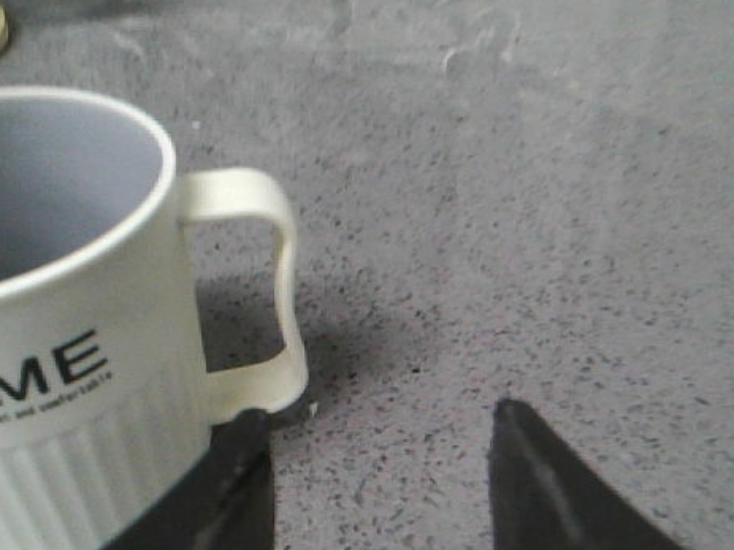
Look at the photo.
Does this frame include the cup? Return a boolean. true
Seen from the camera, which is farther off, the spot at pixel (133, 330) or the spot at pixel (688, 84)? the spot at pixel (688, 84)
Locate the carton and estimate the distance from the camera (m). not in this picture
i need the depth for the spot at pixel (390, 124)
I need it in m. 0.370 meters
